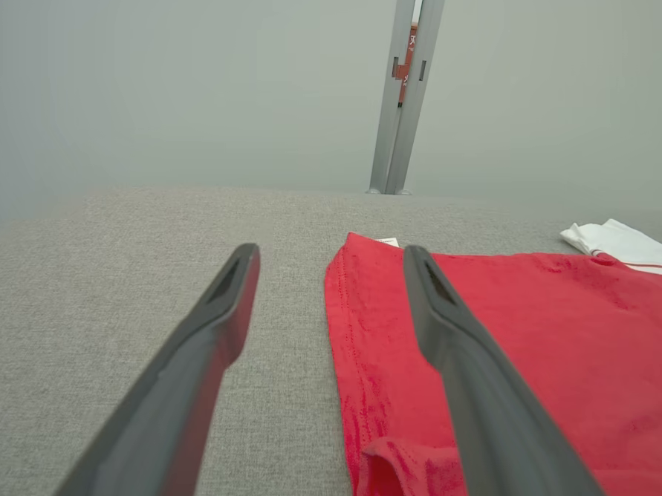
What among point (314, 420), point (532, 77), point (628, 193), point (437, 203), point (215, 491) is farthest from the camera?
point (628, 193)

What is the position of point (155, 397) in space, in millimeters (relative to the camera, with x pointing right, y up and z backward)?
(-31, -26, -63)

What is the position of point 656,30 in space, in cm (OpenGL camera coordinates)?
(60.8, 40.6, -64.1)

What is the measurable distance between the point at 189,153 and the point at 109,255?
45.9 centimetres

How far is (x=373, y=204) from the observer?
42.7 centimetres

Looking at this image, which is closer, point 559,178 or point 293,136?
point 293,136

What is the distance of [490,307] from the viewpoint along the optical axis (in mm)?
286

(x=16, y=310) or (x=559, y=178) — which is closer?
(x=16, y=310)

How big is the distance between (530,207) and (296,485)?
0.431 m

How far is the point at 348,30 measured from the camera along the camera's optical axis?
612 mm

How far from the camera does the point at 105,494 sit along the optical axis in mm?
50

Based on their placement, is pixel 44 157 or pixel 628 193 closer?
pixel 44 157

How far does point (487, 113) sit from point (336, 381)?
675 millimetres

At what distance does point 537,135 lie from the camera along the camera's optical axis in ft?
2.442

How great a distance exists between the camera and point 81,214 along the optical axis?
0.370 m

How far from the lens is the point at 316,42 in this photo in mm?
619

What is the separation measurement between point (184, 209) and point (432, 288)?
1.157 ft

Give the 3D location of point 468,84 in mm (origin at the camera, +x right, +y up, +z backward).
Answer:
(261, 312, -677)

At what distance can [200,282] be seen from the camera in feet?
0.936

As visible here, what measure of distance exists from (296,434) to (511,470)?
0.534 ft

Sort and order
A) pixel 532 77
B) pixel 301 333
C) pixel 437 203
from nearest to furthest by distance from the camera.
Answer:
pixel 301 333 < pixel 437 203 < pixel 532 77

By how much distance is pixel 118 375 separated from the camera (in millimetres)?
214

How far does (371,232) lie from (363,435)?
0.213m
